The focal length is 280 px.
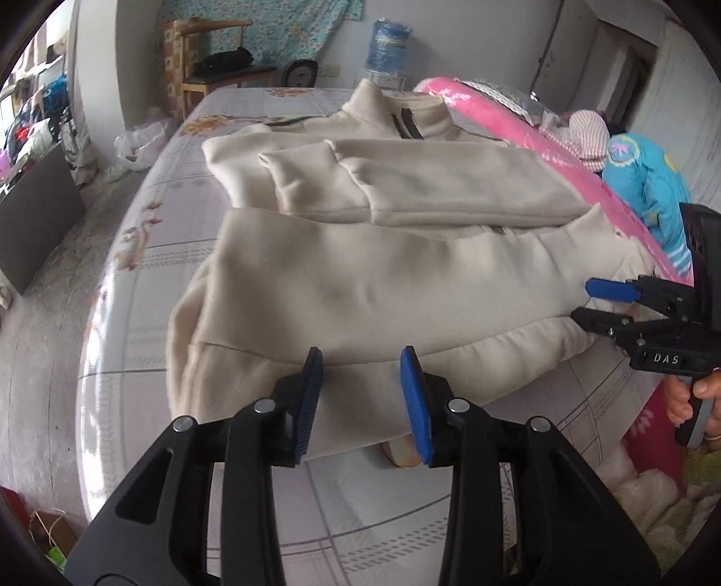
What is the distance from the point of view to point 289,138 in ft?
0.844

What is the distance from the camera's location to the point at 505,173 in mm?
308

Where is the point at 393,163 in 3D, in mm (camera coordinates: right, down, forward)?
(32, -129, 266)

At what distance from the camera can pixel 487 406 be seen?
0.455 feet

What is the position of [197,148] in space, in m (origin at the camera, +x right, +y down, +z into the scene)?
(-0.200, -0.169, 0.262)

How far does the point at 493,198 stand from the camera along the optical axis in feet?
0.822

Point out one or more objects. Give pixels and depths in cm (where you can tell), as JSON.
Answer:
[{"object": "pink quilt", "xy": [517, 131], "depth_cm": 47.4}, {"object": "water bottle", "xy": [388, 45]}, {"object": "blue garment", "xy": [649, 180]}, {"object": "large cream sweatshirt", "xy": [383, 279], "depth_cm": 16.6}, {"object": "wooden chair", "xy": [212, 78], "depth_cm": 82.5}, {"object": "ribbed hem", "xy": [361, 388], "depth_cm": 12.3}]

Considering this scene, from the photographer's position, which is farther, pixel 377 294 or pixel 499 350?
pixel 377 294

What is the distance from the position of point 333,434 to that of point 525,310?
149 millimetres

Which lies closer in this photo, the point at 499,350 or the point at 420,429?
the point at 420,429

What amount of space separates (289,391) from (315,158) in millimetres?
208

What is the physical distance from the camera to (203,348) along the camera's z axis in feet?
0.366

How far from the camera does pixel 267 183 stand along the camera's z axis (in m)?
0.200

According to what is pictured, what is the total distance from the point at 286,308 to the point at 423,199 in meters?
0.140

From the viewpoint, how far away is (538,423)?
6.4 centimetres

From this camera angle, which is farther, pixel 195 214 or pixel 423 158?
pixel 423 158

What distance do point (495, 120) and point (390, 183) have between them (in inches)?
20.16

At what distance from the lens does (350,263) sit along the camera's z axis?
0.165m
